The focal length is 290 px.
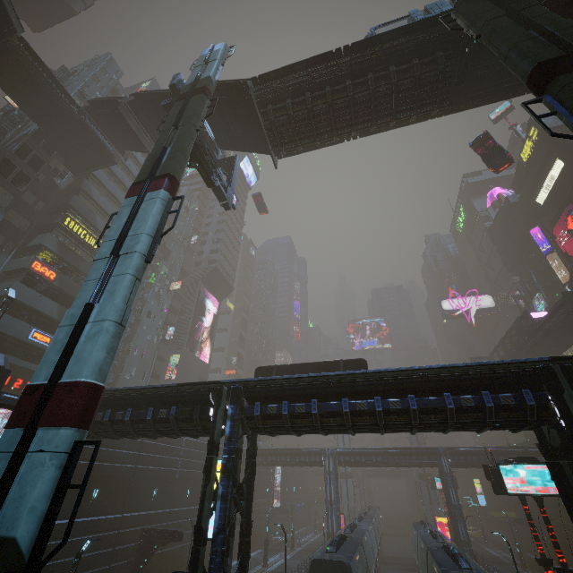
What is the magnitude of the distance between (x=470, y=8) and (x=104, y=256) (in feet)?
61.0

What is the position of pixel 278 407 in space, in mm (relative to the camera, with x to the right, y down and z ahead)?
(-345, 5495, 12977)

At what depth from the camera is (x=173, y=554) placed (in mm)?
26188

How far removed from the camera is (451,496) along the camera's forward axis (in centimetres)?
3184

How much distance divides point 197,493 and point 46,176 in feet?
129

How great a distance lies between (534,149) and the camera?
46.0 meters

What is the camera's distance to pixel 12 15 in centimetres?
2425

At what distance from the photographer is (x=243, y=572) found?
1218 cm

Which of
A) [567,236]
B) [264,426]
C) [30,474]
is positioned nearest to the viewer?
[30,474]

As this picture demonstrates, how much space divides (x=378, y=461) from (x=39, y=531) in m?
37.9

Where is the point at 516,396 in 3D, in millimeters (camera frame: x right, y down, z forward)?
(8617, 4115, 10750)

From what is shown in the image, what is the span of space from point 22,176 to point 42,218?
14.3ft

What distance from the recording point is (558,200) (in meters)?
43.8

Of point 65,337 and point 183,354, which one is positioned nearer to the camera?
point 65,337

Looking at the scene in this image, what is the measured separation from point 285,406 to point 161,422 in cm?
665

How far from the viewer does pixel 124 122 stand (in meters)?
27.1

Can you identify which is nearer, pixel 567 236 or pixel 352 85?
pixel 352 85

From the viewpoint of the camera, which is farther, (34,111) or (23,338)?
(34,111)

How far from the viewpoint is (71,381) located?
24.7 ft

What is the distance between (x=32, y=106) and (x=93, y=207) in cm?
1069

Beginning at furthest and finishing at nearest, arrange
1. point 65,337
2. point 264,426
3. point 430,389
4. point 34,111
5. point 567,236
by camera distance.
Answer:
point 567,236 → point 34,111 → point 264,426 → point 430,389 → point 65,337

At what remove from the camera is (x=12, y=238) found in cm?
2859

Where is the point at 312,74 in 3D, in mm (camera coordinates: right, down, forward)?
(1671, -13396, 18125)
